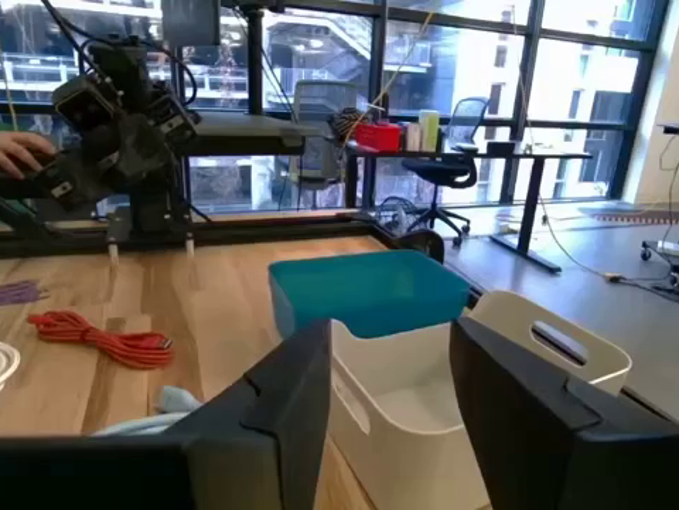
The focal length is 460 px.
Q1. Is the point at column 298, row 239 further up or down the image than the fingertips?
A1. up

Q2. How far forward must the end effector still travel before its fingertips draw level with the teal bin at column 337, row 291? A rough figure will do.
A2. 33 cm

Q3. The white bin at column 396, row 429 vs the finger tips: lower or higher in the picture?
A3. lower

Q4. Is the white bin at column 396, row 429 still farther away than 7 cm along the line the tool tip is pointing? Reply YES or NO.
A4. YES

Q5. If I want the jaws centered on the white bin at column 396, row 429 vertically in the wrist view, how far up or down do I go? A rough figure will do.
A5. 11 cm down

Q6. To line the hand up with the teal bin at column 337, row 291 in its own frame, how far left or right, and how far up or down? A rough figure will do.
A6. 3 cm to the left, 14 cm down

